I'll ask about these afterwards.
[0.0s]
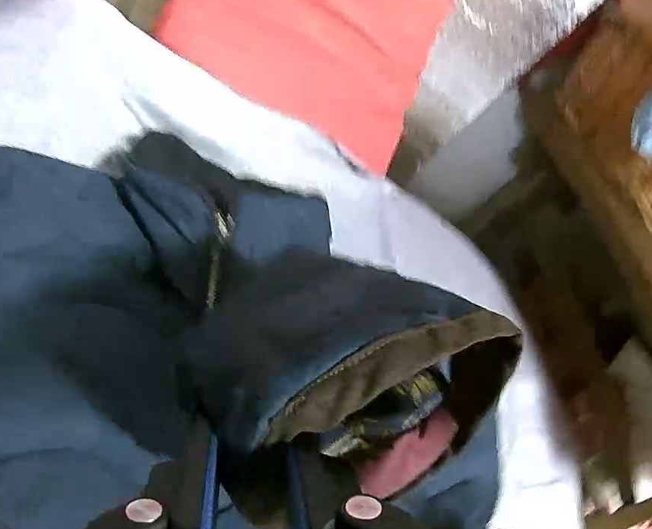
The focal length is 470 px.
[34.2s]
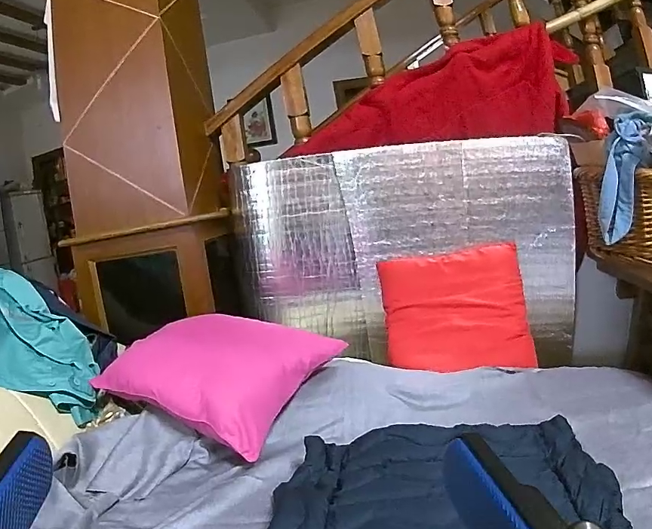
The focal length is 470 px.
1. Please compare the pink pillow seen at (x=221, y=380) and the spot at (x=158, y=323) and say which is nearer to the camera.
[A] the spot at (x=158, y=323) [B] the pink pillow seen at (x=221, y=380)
B
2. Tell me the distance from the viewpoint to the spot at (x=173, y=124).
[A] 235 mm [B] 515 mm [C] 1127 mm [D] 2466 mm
C
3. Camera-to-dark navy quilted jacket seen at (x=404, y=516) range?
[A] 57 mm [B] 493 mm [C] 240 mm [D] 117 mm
B
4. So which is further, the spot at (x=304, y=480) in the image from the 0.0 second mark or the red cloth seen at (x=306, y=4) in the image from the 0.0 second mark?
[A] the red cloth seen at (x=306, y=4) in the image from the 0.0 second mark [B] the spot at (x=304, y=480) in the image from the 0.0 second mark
A
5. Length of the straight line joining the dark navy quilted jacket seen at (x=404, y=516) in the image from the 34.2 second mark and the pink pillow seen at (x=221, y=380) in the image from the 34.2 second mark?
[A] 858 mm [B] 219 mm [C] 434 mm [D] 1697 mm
C
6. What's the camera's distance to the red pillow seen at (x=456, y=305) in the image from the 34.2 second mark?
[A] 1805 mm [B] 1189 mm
B
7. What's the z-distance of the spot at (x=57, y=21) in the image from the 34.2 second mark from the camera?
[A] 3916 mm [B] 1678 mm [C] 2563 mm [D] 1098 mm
D
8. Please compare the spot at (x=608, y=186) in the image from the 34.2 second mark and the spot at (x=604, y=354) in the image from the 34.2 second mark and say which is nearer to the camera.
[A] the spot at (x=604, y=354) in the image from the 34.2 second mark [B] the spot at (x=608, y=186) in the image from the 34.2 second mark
B
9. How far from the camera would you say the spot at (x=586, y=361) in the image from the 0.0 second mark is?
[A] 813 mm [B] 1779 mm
A
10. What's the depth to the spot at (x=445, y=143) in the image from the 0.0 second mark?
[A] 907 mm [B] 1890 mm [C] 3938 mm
A
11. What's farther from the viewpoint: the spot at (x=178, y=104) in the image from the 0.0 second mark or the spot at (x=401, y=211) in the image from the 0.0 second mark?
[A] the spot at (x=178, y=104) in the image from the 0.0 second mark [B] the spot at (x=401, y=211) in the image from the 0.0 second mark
B
